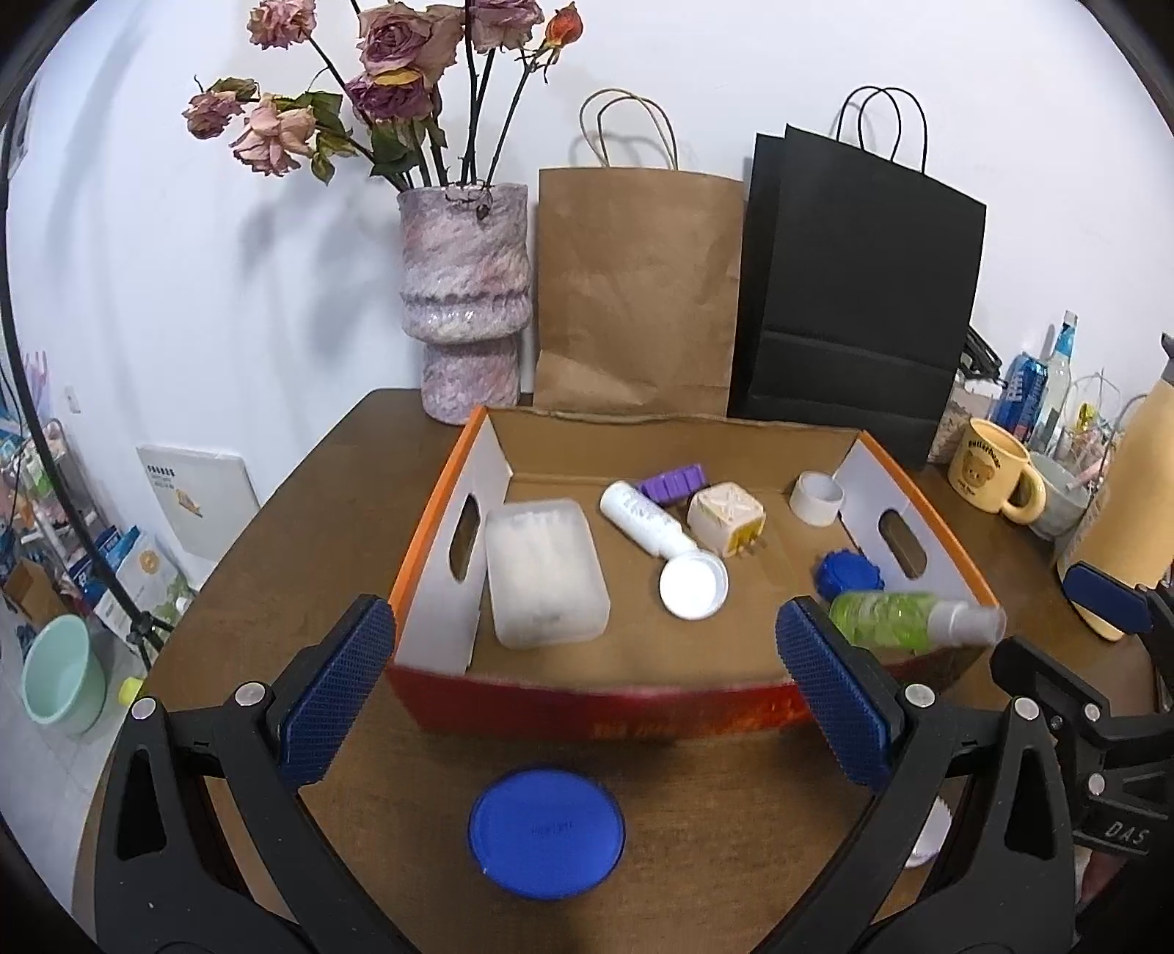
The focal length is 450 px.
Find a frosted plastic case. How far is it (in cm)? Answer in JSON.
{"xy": [548, 591], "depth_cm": 23.5}
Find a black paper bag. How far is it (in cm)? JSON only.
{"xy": [862, 253], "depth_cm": 32.8}
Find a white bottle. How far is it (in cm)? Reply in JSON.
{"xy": [642, 521], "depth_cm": 30.3}
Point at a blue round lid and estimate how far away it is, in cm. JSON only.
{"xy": [544, 829], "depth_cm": 14.3}
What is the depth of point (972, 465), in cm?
36.9
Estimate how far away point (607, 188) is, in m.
0.37
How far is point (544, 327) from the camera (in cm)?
45.6
